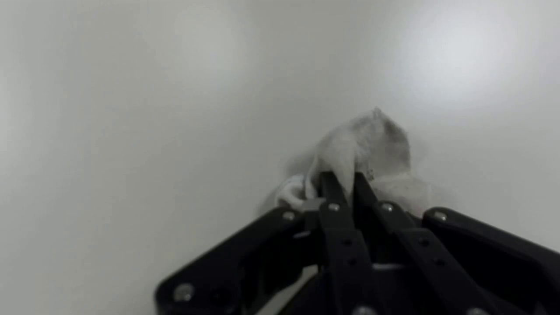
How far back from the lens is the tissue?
Looking through the camera, the tissue is about 167 mm away.

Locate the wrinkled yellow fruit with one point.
The camera can't see the wrinkled yellow fruit from here.

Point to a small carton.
I don't see the small carton anywhere in the frame.

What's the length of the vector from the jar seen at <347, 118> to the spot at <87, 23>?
I don't see any jar in this image.

